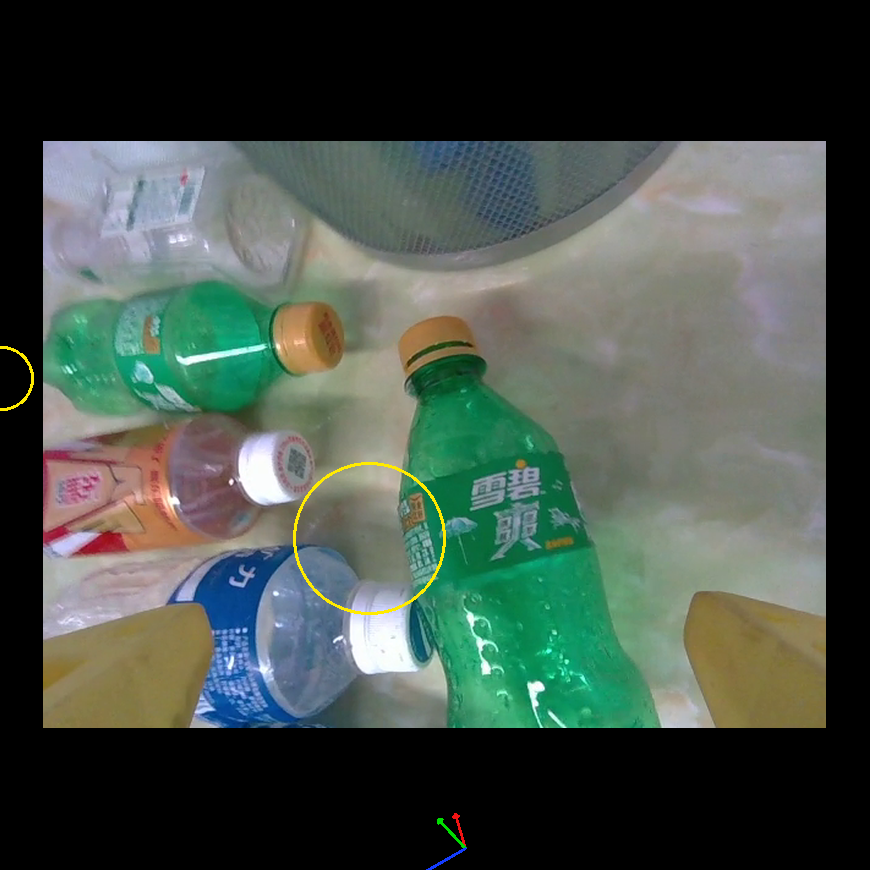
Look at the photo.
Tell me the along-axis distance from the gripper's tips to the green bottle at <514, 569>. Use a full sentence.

Projected onto the approach axis, the distance from the fingertips to the green bottle at <514, 569> comes to 3.5 centimetres.

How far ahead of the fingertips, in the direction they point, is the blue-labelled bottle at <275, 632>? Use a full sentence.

Counting only the direction the gripper points, the blue-labelled bottle at <275, 632> is ahead of the jaw tips by 4.8 centimetres.

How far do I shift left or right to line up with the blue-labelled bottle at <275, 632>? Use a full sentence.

Taken left-right from the claw, the blue-labelled bottle at <275, 632> is located 5.7 centimetres left.

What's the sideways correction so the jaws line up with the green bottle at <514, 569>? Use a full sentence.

The lateral offset of the green bottle at <514, 569> from the gripper fingertips is 1.9 centimetres right.

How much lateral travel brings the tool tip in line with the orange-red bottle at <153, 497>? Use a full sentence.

Laterally, the orange-red bottle at <153, 497> lies away from the gripper tips by 11.6 centimetres left.

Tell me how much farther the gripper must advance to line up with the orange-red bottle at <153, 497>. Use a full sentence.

The forward distance from the fingertips along the gripper's pointing direction to the orange-red bottle at <153, 497> is 9.3 centimetres.

